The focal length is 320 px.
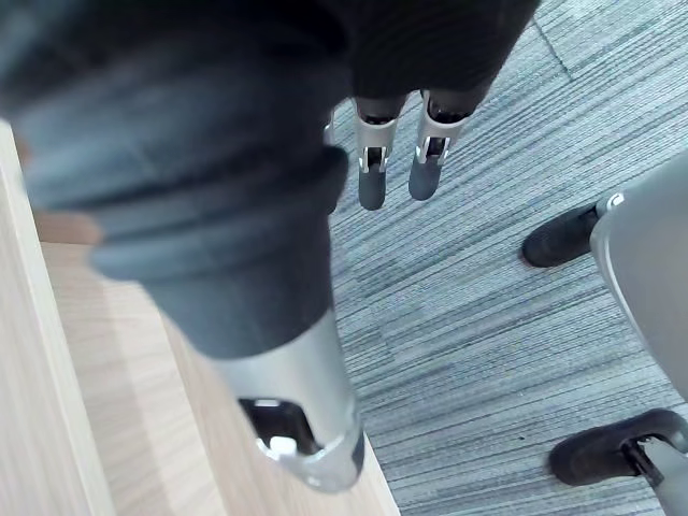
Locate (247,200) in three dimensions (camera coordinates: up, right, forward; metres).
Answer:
(0.009, -0.011, 0.043)

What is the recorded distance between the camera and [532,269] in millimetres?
524

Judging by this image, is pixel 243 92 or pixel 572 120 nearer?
pixel 243 92

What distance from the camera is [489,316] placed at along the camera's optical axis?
0.550 metres

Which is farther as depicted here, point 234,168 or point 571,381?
point 571,381

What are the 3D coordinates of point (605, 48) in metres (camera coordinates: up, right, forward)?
(0.335, 0.408, 0.478)

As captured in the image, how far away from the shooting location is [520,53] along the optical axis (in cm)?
52.8

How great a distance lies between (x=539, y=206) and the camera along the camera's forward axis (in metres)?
0.519

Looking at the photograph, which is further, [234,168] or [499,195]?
[499,195]

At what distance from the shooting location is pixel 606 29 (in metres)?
0.476

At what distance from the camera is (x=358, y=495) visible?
578 millimetres

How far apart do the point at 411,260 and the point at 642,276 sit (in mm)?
412

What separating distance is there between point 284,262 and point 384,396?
639 millimetres

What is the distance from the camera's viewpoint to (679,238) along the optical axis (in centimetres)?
17.7

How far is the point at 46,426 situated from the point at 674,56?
873 mm

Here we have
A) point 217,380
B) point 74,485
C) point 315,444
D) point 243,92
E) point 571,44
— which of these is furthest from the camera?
point 217,380

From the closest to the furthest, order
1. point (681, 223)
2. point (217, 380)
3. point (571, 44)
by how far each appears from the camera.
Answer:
1. point (681, 223)
2. point (571, 44)
3. point (217, 380)

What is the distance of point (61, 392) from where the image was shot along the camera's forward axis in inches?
11.01

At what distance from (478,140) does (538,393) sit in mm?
429

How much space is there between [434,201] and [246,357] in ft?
1.922

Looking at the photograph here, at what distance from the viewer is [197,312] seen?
1.90 inches

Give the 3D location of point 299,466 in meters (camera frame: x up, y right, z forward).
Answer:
(-0.049, -0.009, 0.083)

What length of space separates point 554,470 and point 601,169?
46.9 cm
